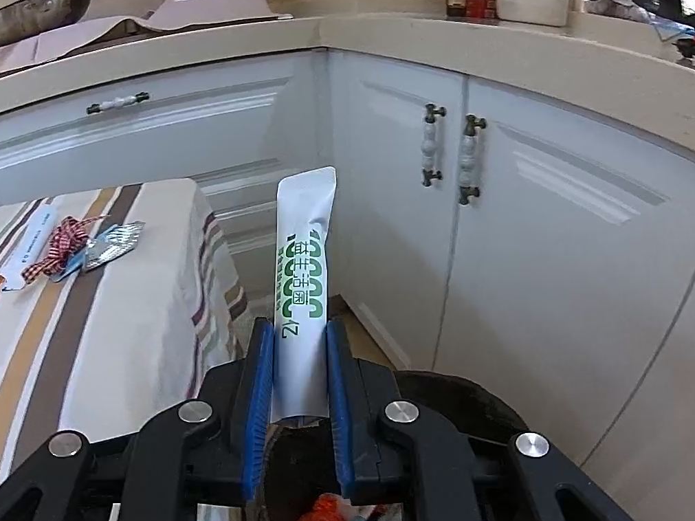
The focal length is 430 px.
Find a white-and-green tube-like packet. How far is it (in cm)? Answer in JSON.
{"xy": [305, 196], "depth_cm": 16.4}
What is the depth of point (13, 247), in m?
0.41
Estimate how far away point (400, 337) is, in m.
0.83
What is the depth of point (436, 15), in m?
0.89
